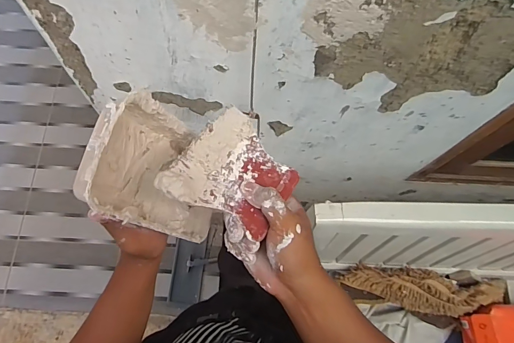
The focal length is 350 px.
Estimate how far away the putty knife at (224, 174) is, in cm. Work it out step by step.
Edge pixels: (161, 172), (264, 237)
Actual size across the line of sight ≈ 11.6 cm
Size in the image = sqrt((264 - 161)^2 + (237 - 172)^2) = 122 px
Depth = focal length * actual size / size in the image = 350 * 11.6 / 122 = 33.3 cm
